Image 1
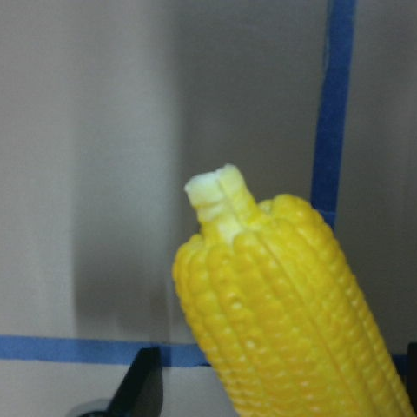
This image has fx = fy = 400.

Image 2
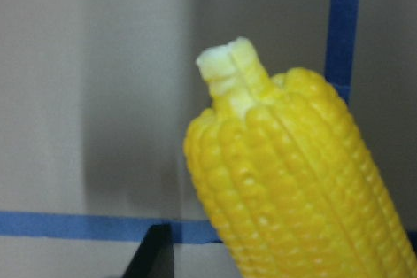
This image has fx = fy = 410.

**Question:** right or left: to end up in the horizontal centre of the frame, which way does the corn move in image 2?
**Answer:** left

